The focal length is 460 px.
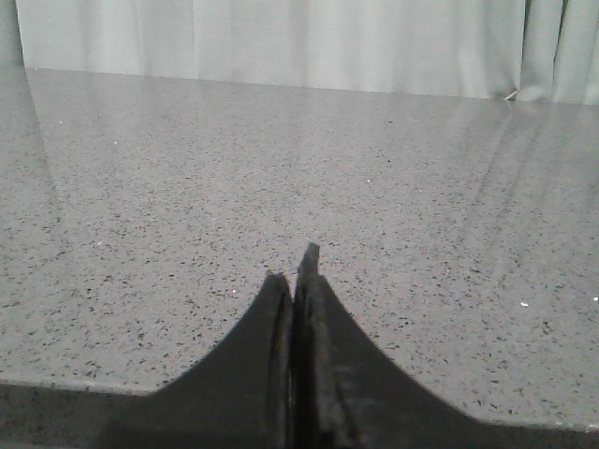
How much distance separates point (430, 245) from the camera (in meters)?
0.310

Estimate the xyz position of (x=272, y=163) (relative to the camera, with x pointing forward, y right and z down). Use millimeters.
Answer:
(437, -26, -39)

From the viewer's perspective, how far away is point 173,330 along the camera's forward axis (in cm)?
22.2

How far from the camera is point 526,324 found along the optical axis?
24.1 centimetres

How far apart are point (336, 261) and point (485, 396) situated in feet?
0.376

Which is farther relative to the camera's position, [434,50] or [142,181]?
[434,50]

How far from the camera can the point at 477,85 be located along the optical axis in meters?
0.755

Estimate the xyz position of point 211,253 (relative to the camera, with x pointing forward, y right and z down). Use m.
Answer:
(0.287, -0.056, 0.031)

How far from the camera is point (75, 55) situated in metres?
0.771

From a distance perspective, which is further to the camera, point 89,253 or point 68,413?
point 89,253

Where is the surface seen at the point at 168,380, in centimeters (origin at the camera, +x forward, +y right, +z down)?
(19.4, -5.6, 7.4)

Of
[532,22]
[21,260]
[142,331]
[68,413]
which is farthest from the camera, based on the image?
[532,22]

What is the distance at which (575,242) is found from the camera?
32.4 cm

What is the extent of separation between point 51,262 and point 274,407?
24.7cm

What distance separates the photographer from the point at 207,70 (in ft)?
2.506

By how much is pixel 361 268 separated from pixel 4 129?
0.420m

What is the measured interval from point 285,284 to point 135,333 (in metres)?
0.137

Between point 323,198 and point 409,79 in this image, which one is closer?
point 323,198

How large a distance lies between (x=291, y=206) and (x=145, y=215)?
10.7cm

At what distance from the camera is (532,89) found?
74.9 centimetres

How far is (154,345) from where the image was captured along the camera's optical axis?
0.213 meters

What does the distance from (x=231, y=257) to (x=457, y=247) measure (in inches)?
5.90

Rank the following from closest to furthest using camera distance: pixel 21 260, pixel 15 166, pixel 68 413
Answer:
1. pixel 68 413
2. pixel 21 260
3. pixel 15 166
